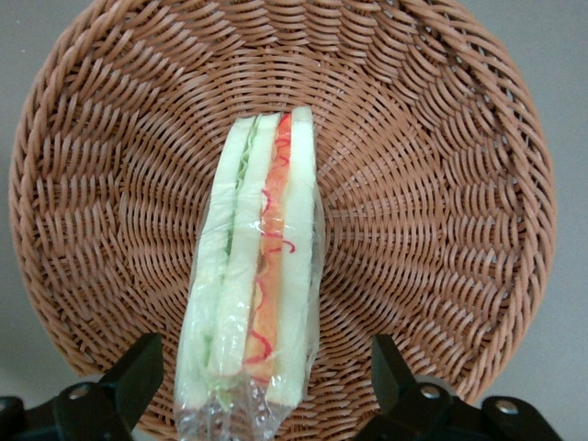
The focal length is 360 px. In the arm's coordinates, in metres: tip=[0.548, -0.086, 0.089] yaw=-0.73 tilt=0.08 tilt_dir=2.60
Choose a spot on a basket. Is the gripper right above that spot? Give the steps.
Basket: at (435, 178)
Going straight down, the gripper lands at: (270, 339)
Gap right in the image ≈ 0.093 m
Gap up in the image ≈ 0.068 m
Image right, in the arm's axes = (cos(yaw), sin(yaw)) = (cos(-0.73), sin(-0.73)) = (0.745, -0.667)
Image up, in the arm's axes = (-sin(yaw), cos(yaw)) = (0.667, 0.745)
Move = gap right · image right + gap up · image up = 0.093 · (0.745, -0.667) + 0.068 · (0.667, 0.745) = (0.115, -0.011) m
Goal = tip + move = (0.548, -0.086) + (0.115, -0.011) = (0.663, -0.097) m
Length of the move = √(0.115² + (-0.011)²) = 0.116 m
Lined up (within 0.02 m)? 0.116 ≥ 0.02, so no
